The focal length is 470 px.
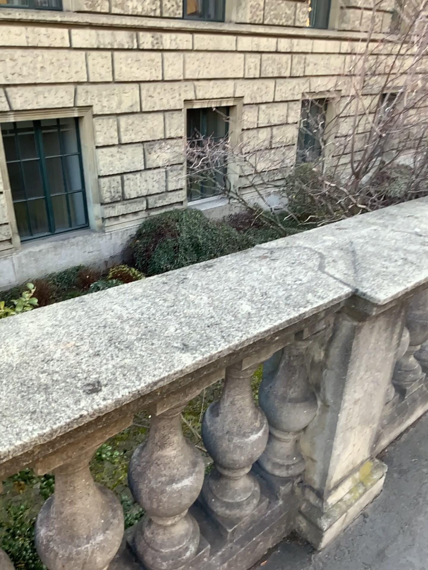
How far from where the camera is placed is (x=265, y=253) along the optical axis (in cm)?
129

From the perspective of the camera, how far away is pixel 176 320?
0.94 meters

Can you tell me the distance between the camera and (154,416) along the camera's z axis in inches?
45.2

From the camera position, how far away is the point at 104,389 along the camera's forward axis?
2.46 ft

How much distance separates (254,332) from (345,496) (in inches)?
44.7

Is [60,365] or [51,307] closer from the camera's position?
[60,365]

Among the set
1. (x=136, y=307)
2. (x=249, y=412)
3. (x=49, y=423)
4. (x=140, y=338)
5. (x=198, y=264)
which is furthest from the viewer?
(x=249, y=412)

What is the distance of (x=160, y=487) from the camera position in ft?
3.88

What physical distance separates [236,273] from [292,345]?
1.30 ft

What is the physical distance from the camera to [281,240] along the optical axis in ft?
4.63

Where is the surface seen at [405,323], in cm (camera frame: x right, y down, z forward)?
(65, 15, 158)

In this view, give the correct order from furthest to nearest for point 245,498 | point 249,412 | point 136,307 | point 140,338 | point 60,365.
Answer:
point 245,498
point 249,412
point 136,307
point 140,338
point 60,365

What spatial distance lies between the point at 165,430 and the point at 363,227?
94 centimetres

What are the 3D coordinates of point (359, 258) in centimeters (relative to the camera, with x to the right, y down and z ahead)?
(41, -6, 132)

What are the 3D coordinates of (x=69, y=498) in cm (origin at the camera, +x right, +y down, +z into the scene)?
(-31, 47, 101)

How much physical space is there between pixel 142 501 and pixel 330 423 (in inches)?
25.5

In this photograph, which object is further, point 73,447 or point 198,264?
point 198,264

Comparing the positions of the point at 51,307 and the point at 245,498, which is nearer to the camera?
the point at 51,307

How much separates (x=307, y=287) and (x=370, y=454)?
1.17 meters

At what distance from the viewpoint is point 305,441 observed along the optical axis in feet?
5.30

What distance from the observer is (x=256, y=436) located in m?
1.35

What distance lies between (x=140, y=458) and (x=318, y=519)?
83cm

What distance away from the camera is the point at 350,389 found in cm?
146
